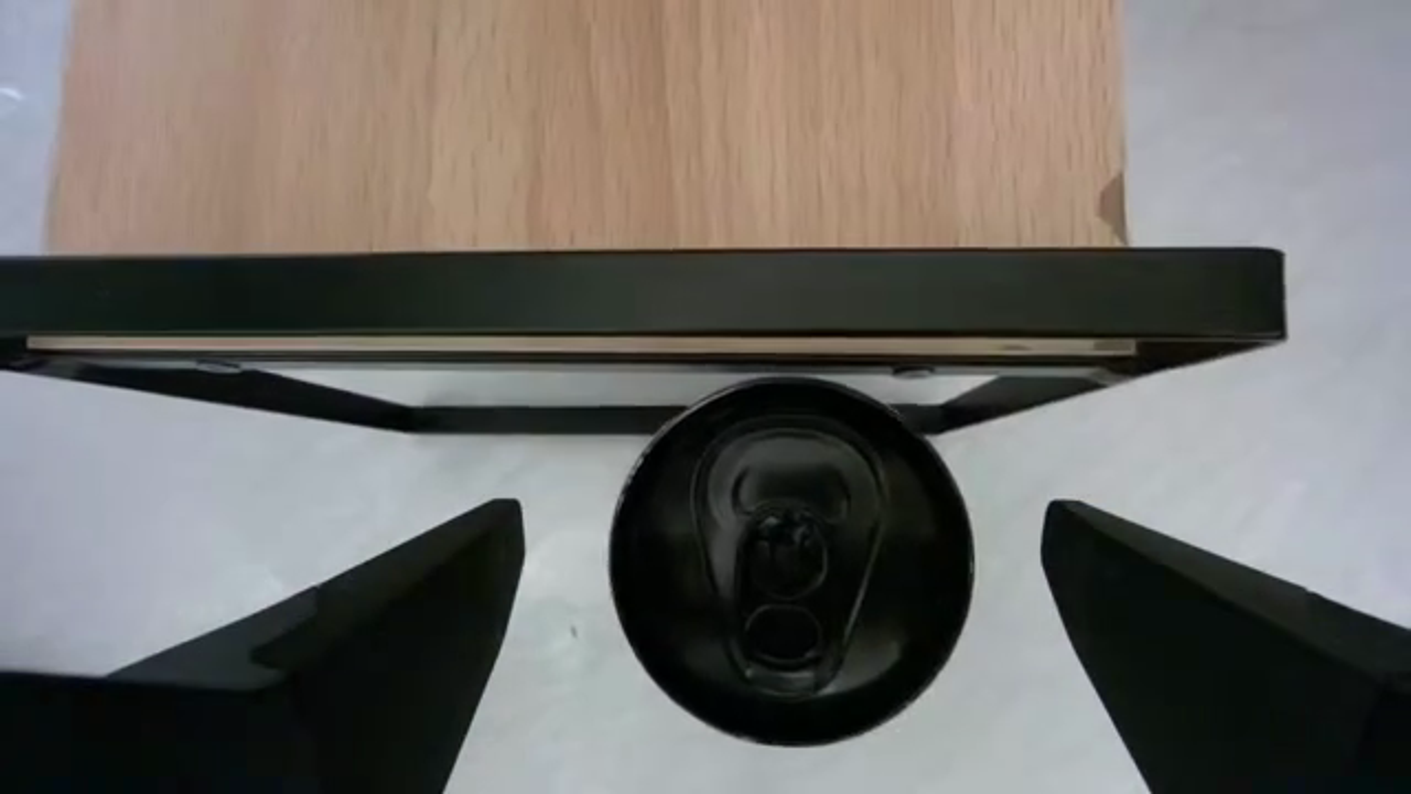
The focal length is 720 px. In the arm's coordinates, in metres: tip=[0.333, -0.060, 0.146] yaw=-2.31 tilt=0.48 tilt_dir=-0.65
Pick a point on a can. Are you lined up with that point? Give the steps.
Can: pixel (790, 556)
Going straight down, the gripper lands at: (777, 529)
Offset right in the picture ≈ 0.001 m
Offset up in the picture ≈ -0.004 m
Picture right, in the arm's axes = (cos(yaw), sin(yaw)) = (cos(-2.31), sin(-2.31)) = (-0.674, -0.739)
Picture up, in the arm's axes = (-sin(yaw), cos(yaw)) = (0.739, -0.674)
Move = offset right × picture right + offset up × picture up = 0.001 × (-0.674, -0.739) + (-0.004) × (0.739, -0.674) = (-0.004, 0.002) m
Goal = tip + move = (0.333, -0.060) + (-0.004, 0.002) = (0.329, -0.058) m
Length of the move = √((-0.004)² + 0.002²) = 0.004 m
Lined up (within 0.02 m)? 0.004 < 0.02, so yes
